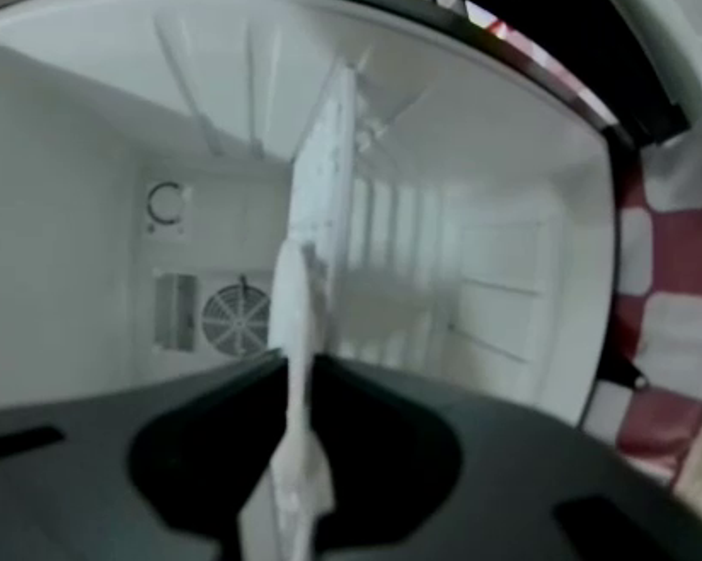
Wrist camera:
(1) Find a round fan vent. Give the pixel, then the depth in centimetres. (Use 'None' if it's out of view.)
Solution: <239, 316>, 25cm
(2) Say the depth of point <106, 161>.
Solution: 14cm
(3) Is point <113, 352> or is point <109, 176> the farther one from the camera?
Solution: point <113, 352>
